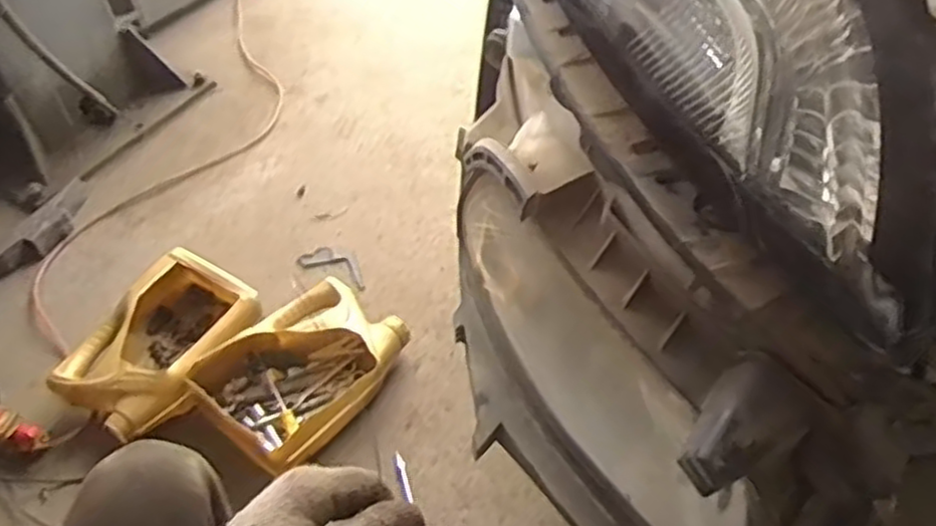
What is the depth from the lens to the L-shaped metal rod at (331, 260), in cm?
136.6
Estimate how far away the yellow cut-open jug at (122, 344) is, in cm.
119.5
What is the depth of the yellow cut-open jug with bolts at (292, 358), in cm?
116.6
